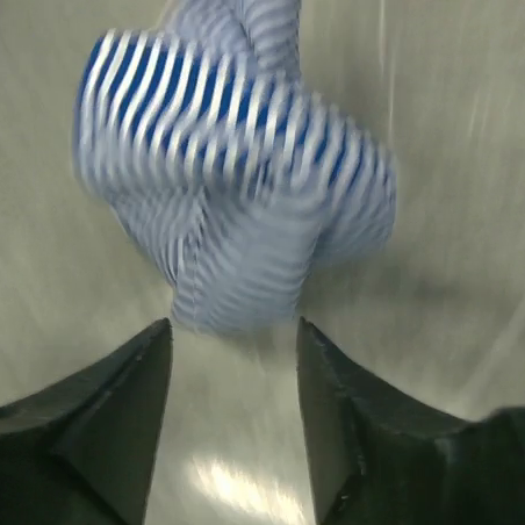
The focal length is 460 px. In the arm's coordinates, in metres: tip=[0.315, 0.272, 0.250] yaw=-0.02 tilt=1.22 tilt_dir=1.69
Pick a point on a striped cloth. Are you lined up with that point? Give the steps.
Striped cloth: pixel (163, 116)
Going straight down, the gripper lands at: (347, 387)
Error right in the image ≈ -0.023 m
Error up in the image ≈ 0.080 m
Image right, in the arm's axes = (cos(yaw), sin(yaw)) = (cos(-0.02), sin(-0.02)) = (1.000, -0.020)
Image up, in the arm's axes = (-sin(yaw), cos(yaw)) = (0.020, 1.000)
Move = error right · image right + error up · image up = -0.023 · (1.000, -0.020) + 0.080 · (0.020, 1.000) = (-0.021, 0.080) m
Goal = tip + move = (0.315, 0.272) + (-0.021, 0.080) = (0.294, 0.352) m
Length of the move = √((-0.021)² + 0.080²) = 0.083 m
Lined up (within 0.02 m)? 0.083 ≥ 0.02, so no
